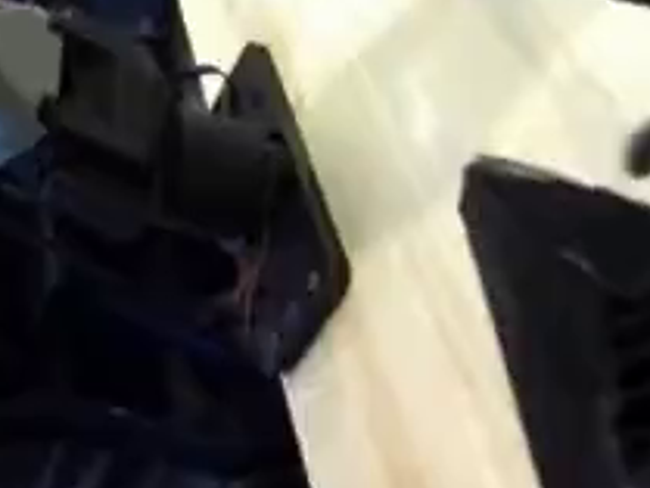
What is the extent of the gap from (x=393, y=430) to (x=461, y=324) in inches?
2.20

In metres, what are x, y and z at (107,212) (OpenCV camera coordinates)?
(-0.102, -0.014, 0.529)

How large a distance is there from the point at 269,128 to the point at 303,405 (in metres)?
0.15

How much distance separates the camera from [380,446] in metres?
0.48

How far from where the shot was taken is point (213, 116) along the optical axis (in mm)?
576

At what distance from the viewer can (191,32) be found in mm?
770

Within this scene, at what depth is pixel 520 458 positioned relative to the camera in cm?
40.6

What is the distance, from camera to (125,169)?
1.713 feet

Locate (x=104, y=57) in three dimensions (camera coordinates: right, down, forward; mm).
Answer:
(-104, -87, 523)

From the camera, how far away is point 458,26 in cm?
48.8

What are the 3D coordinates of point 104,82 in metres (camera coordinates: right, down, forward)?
(-0.103, -0.075, 0.518)

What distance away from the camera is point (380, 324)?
49.6 cm

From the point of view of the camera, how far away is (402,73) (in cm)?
52.1

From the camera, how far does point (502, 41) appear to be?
460mm

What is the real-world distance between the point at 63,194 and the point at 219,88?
18.2cm
